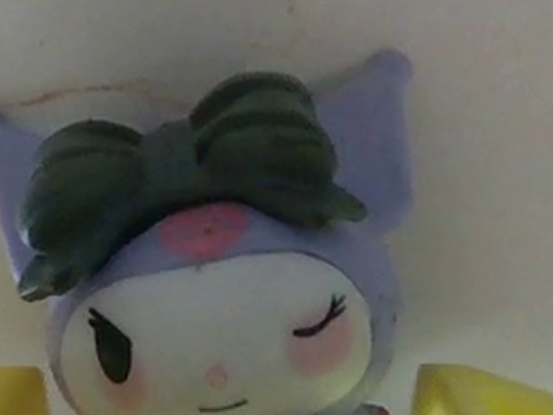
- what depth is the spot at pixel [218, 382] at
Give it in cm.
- about 7.6 centimetres
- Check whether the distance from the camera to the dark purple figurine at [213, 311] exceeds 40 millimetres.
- yes
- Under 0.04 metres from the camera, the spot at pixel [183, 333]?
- no
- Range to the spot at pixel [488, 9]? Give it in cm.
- about 9.6 centimetres
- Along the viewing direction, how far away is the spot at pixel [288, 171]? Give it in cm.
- about 7.7 centimetres
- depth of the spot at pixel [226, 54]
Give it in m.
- about 0.096 metres
